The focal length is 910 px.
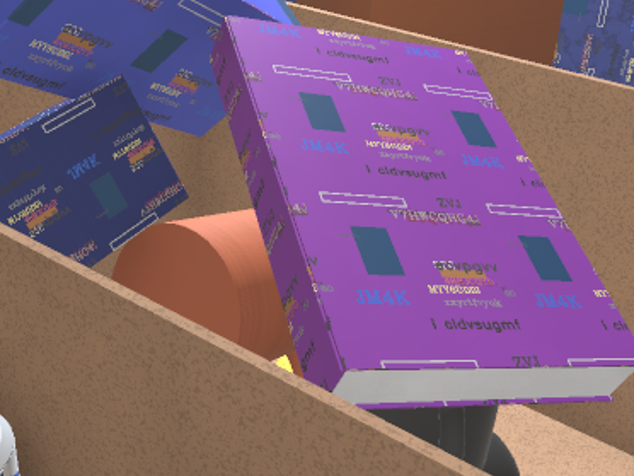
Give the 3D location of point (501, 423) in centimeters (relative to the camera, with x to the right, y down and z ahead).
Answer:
(11.3, 11.4, 56.7)

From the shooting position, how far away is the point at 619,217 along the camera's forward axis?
49.6 cm

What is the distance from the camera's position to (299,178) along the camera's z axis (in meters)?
0.36

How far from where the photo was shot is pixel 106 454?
0.32 meters

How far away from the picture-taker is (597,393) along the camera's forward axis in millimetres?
372

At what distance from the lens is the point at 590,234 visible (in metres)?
0.51

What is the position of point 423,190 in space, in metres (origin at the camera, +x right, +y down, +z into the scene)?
(0.045, -0.020, 0.383)

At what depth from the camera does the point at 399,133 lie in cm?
40.5

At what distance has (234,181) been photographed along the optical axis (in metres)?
0.66

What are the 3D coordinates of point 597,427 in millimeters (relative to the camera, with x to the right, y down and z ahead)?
(168, 113, 557)

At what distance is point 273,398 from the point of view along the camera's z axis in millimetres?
255

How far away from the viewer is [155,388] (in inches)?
11.36
